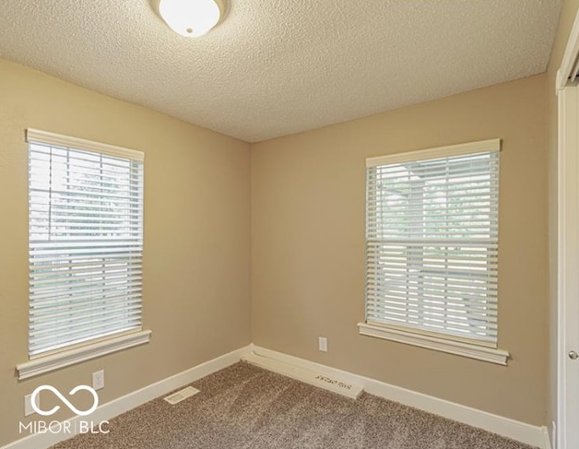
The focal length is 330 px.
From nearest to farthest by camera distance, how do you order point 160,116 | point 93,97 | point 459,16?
point 459,16
point 93,97
point 160,116

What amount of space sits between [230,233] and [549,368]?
2666 millimetres

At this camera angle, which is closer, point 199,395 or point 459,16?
point 459,16

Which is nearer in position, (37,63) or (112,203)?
(37,63)

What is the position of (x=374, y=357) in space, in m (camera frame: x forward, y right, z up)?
(2.70, 0.71, -1.10)

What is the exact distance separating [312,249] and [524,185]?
171 centimetres

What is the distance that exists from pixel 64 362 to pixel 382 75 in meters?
2.74

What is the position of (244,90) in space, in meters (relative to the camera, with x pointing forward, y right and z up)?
(2.30, -0.31, 0.94)

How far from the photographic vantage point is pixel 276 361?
3.25m

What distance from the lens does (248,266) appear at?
3546 millimetres

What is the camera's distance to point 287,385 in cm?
285

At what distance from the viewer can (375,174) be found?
2.72 meters

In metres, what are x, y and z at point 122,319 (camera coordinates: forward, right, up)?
(2.45, -1.25, -0.71)

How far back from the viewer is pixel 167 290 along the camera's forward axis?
275cm

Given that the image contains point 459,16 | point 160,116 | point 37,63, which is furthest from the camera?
point 160,116

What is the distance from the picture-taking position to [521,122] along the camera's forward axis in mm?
2096

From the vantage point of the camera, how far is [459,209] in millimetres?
2300

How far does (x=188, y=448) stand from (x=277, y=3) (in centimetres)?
251

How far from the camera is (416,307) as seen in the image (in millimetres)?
2489

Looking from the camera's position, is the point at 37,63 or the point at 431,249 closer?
the point at 37,63

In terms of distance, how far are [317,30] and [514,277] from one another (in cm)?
193

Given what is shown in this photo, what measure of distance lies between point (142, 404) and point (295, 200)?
6.99ft

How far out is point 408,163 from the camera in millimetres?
2527
